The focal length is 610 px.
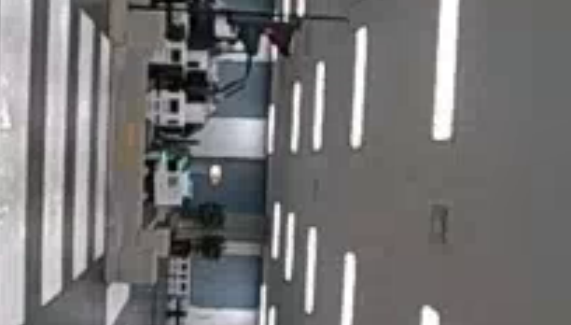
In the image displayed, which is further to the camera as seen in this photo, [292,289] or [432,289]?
[292,289]

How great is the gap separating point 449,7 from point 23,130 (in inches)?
114.81

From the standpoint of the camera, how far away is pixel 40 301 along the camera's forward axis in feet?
12.595

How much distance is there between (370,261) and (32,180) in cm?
347.4

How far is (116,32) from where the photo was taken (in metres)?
6.303

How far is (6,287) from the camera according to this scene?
10.453 feet

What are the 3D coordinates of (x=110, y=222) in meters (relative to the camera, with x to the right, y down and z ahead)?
(-1.953, 0.671, 6.554)

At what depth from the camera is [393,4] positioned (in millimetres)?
5744

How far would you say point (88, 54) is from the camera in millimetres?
5176

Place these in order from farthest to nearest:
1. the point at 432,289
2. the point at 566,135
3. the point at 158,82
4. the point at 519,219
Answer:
1. the point at 158,82
2. the point at 432,289
3. the point at 519,219
4. the point at 566,135

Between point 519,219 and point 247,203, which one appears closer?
point 519,219

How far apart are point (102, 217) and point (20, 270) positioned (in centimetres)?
264.4

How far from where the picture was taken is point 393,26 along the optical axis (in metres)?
5.706

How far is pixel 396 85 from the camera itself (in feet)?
18.183

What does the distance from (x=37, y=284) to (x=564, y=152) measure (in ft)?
10.130

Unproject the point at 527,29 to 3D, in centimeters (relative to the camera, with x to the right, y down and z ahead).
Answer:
(121.1, -67.6, 338.7)

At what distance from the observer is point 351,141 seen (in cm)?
703.0

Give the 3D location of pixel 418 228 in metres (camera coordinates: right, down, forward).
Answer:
(0.964, 0.498, 4.749)

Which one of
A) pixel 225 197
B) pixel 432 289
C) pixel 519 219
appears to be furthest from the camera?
pixel 225 197

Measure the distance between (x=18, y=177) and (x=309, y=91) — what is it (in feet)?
23.013

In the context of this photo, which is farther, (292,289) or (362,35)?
(292,289)

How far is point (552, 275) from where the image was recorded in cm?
298.1

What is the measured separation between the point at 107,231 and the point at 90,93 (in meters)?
1.811
